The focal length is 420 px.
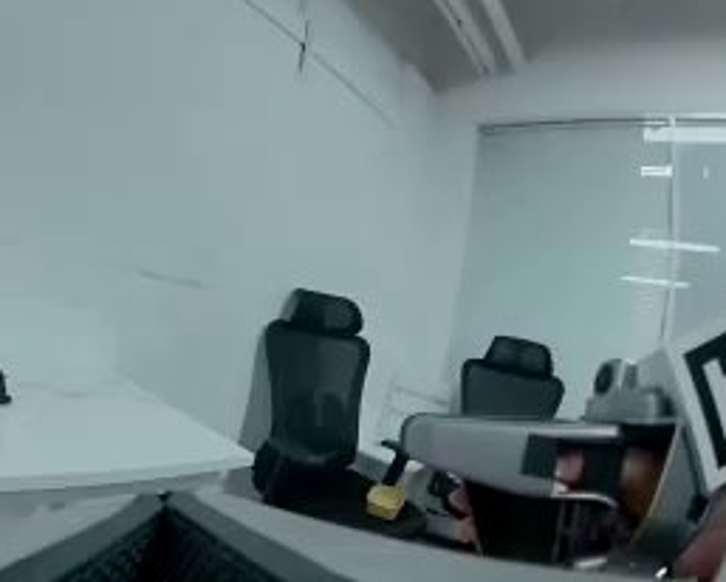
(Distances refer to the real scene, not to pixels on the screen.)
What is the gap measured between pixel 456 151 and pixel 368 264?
3.821 ft

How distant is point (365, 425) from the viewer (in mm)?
2559

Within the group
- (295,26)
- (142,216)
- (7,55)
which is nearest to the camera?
(7,55)

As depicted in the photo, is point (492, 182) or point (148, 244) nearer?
point (148, 244)

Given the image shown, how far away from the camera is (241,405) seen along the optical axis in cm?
161.5

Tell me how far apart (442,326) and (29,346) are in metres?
2.343

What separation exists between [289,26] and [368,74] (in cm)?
67.3

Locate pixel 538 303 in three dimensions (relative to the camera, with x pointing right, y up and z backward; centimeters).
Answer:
(101.4, -7.2, -262.1)

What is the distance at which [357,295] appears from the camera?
2.281 metres

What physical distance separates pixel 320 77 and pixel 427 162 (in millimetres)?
1253

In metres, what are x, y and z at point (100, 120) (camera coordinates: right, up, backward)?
(-0.699, 0.501, -0.985)

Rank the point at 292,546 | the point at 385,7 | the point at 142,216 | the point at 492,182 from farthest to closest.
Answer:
the point at 492,182 → the point at 385,7 → the point at 142,216 → the point at 292,546

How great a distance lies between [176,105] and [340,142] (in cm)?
96.1

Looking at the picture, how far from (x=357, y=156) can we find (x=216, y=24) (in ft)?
3.301

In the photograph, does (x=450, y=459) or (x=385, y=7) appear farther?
(x=385, y=7)

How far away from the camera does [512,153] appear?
2.844 metres

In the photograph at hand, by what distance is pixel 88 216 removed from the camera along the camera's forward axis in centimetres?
98.7

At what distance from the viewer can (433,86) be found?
3.056m

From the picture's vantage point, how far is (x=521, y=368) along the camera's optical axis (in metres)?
2.372

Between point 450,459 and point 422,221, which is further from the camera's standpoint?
point 422,221

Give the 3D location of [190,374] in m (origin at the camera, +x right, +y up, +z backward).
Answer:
(-0.573, -0.296, -1.370)

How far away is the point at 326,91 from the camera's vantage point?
192.7cm

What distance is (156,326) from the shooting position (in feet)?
4.024
